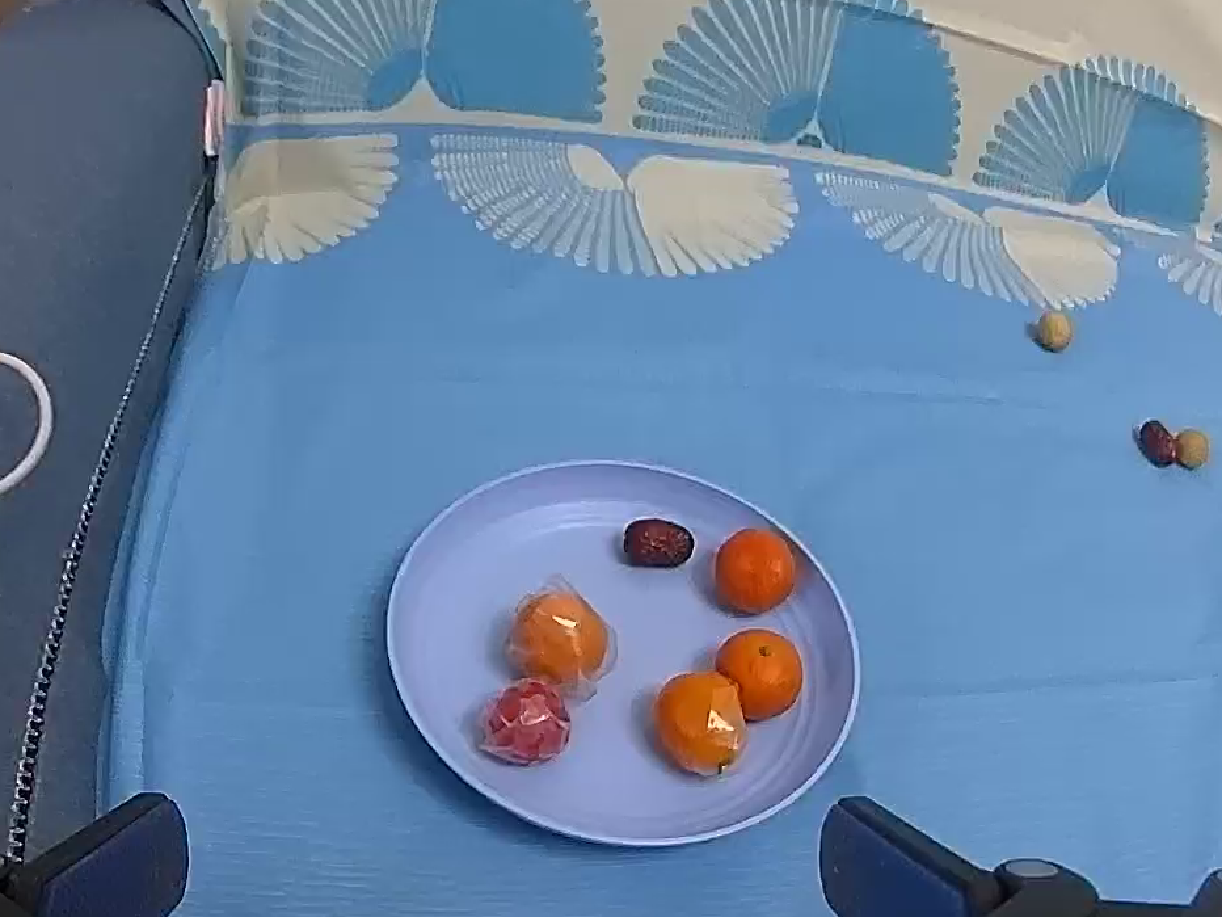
> Which of the two, the red fruit near (x=527, y=719) or the light blue plate near (x=542, y=524), is longer in real life? Answer in JSON.
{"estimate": "light blue plate"}
> Please state how far the red fruit near (x=527, y=719) has to travel left/right, up/down and forward/back, in directions relative to the camera, to get to the light blue plate near (x=542, y=524). [cm] Count right and up and forward as positive. Answer in JSON.
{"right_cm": 0.8, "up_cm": 7.9, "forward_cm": 9.1}
